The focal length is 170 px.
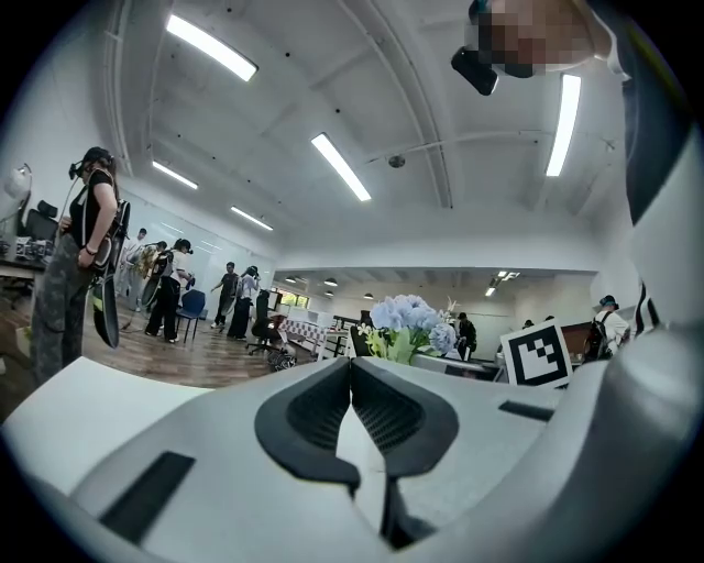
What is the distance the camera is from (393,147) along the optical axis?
2.233 meters

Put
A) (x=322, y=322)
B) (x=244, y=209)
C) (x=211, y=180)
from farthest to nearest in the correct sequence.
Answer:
(x=244, y=209), (x=211, y=180), (x=322, y=322)

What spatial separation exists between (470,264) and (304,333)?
3.073 m

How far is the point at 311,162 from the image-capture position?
2869 millimetres

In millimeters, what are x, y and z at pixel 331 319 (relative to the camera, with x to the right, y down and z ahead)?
(-342, 714, 2856)

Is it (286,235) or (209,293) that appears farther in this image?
(286,235)

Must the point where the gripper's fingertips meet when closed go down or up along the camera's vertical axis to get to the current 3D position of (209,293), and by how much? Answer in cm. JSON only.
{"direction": "down", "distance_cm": 35.8}

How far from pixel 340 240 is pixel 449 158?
122.39 inches

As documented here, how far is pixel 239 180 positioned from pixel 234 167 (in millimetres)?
471

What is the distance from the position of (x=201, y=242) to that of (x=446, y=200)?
6084 millimetres

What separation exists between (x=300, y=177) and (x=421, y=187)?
8.560 ft

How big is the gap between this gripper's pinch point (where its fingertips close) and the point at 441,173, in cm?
311.9

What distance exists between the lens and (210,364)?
1.755 metres

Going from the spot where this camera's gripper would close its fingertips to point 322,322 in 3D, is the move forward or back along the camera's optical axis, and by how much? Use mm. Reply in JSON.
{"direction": "forward", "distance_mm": 2645}

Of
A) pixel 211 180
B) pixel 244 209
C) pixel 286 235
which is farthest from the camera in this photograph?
pixel 286 235

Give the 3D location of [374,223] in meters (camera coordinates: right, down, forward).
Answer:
(0.570, -1.346, 3.904)

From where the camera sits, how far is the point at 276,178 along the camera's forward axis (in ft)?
11.293

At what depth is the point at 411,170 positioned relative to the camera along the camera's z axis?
8.358 ft

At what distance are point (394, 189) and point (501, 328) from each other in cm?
514.2

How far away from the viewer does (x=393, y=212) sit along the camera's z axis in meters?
3.665

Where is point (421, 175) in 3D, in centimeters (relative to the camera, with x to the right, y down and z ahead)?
(126.9, -186.4, 256.9)

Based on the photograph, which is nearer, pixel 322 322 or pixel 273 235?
pixel 322 322

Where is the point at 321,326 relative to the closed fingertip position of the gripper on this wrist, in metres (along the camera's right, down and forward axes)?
(-0.502, 0.741, 2.601)

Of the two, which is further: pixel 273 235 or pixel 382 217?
pixel 273 235

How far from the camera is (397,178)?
9.250 ft

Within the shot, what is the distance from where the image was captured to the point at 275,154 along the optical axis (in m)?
2.742

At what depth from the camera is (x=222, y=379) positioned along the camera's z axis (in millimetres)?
1554
